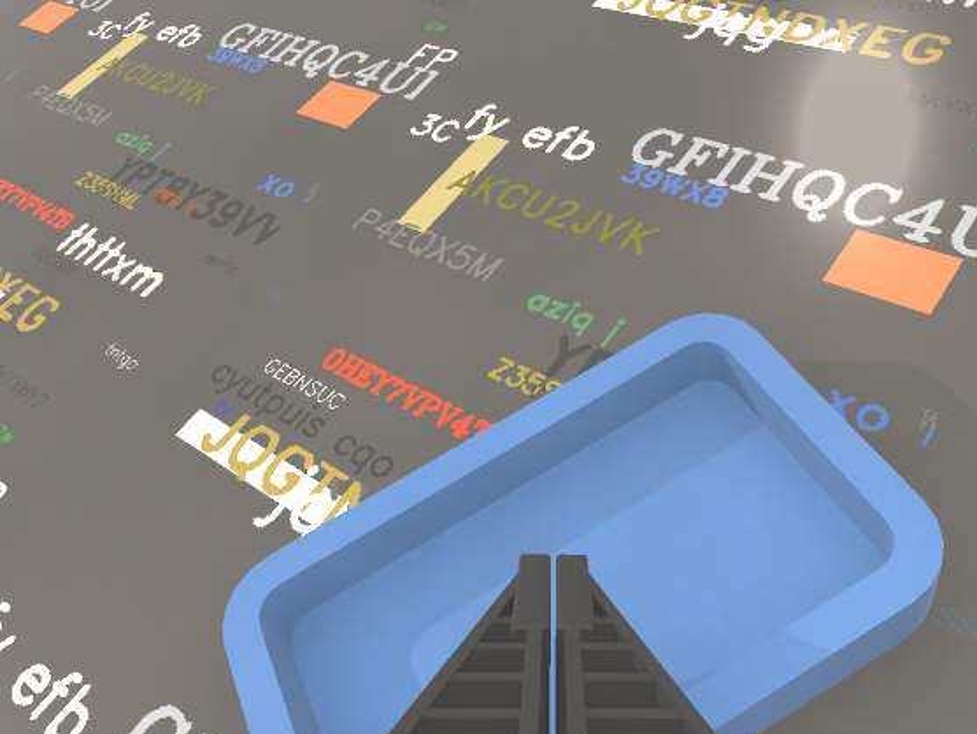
fingertip-to-tray at (x=662, y=522) displacement: Right by 0.021 m; up by 0.009 m; forward by 0.022 m.
Gripper-view vertical move to pixel (x=16, y=21): Up.
pixel (x=16, y=21) lateral offset from the gripper axis: Left by 0.227 m.
